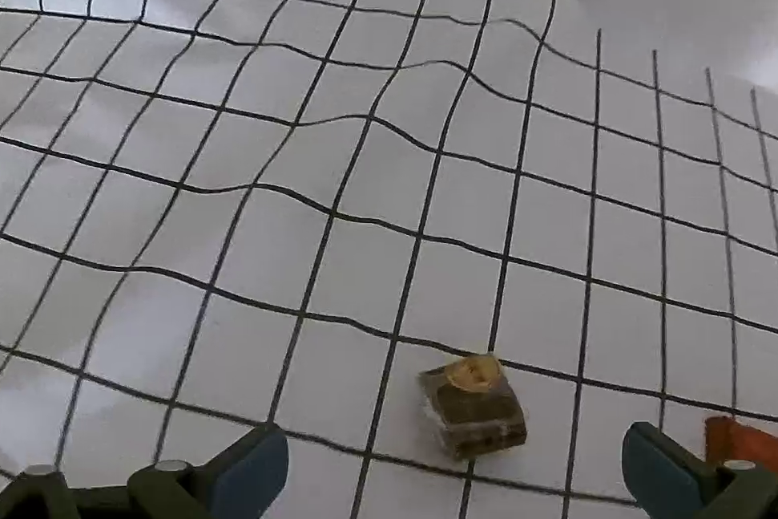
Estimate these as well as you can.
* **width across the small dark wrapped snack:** 3 cm
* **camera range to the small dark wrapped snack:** 20 cm
